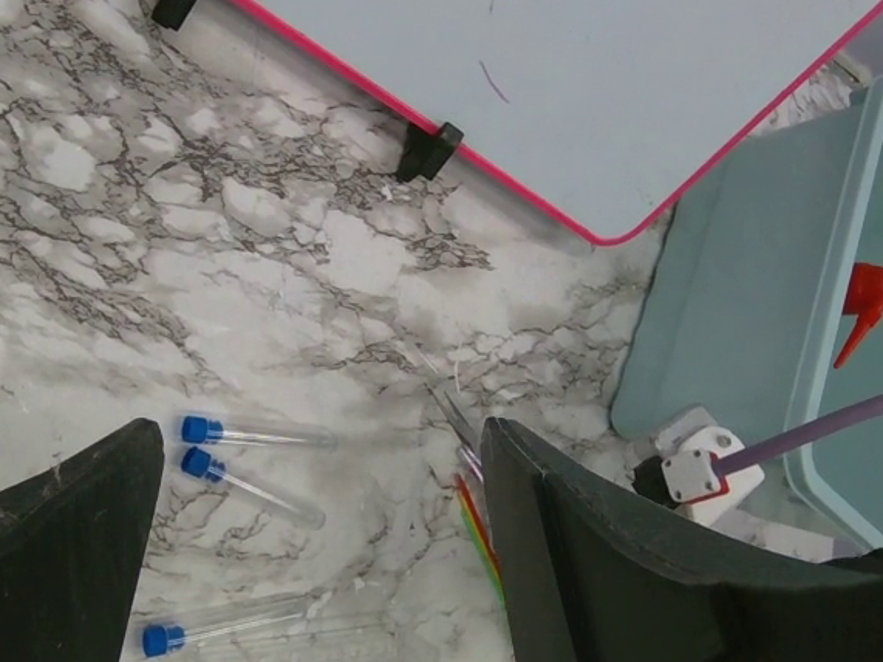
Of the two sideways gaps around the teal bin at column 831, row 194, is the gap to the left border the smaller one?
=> No
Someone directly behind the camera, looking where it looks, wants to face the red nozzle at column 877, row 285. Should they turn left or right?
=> Right
